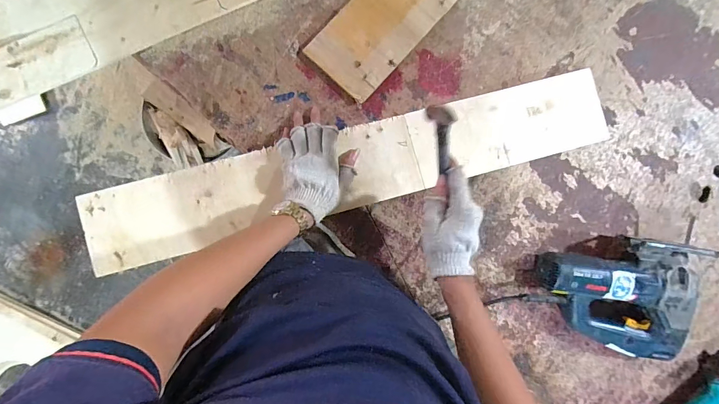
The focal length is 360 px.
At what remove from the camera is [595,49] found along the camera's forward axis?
63.1 cm

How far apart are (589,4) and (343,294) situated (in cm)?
65.6

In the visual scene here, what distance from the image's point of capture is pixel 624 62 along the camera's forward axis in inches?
24.90

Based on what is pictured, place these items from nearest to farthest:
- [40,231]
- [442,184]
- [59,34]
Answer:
[442,184]
[59,34]
[40,231]

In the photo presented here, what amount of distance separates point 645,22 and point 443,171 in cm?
50.6

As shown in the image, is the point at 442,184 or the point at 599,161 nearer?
the point at 442,184

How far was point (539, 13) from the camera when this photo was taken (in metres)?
0.62

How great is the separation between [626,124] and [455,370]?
1.817 feet

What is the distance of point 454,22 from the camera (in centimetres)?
61.1

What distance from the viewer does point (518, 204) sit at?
0.62m

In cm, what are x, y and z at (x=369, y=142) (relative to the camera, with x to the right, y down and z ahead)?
(1.6, -9.7, 58.4)

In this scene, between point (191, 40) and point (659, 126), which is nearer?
point (191, 40)

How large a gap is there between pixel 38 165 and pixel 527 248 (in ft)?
4.84

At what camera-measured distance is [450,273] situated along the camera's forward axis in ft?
1.53

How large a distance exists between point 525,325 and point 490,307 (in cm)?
6.5

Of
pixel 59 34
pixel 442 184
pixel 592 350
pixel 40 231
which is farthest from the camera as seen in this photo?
pixel 40 231

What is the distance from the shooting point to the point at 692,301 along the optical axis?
1.832 ft

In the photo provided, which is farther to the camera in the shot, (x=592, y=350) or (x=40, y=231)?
(x=40, y=231)

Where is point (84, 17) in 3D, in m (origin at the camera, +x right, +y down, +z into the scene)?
(-0.419, -0.282, 0.544)

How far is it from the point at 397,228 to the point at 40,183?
1279mm

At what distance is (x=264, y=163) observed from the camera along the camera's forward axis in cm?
57.4

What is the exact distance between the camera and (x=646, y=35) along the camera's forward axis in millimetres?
634

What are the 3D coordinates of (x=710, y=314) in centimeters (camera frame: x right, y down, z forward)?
(60.4, 19.4, 63.6)
